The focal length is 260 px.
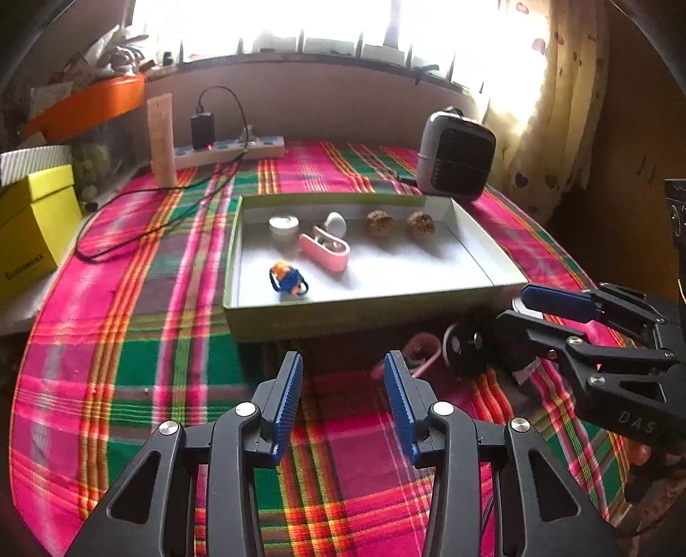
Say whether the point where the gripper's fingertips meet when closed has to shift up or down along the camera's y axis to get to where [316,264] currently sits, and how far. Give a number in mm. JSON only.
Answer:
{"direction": "up", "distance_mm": 58}

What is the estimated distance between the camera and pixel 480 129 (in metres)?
0.29

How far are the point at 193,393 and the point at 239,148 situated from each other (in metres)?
0.41

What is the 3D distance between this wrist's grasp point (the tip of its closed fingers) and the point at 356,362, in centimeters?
3.8

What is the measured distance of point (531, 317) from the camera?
11.1 centimetres

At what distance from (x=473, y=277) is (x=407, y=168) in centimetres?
31.5

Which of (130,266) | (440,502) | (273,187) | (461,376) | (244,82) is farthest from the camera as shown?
(244,82)

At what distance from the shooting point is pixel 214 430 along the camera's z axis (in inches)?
2.55

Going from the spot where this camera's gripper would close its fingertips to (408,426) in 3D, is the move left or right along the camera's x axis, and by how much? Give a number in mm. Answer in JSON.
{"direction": "right", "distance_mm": 21}

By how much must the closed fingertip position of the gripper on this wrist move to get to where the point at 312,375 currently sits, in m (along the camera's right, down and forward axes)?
(-0.019, 0.017, 0.025)

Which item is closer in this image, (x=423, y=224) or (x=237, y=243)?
(x=237, y=243)

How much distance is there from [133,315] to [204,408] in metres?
0.10

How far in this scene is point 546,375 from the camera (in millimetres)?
168

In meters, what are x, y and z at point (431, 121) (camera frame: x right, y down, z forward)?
(0.123, -0.237, 0.299)

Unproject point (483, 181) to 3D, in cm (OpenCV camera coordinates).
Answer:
(21.7, -16.9, 34.1)

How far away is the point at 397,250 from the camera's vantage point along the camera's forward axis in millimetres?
254

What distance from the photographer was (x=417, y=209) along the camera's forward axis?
287 millimetres

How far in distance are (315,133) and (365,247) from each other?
454 millimetres

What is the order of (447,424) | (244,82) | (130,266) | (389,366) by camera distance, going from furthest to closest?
(244,82) > (130,266) > (389,366) > (447,424)

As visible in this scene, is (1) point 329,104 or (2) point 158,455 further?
(1) point 329,104

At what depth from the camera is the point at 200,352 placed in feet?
0.51

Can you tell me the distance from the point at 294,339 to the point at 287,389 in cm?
8.1

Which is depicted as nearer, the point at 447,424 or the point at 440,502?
the point at 440,502

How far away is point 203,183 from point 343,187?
207 millimetres

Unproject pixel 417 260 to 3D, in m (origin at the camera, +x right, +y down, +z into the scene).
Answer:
(0.072, -0.029, 0.247)

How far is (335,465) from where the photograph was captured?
0.12m

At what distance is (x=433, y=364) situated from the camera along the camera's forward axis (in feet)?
0.50
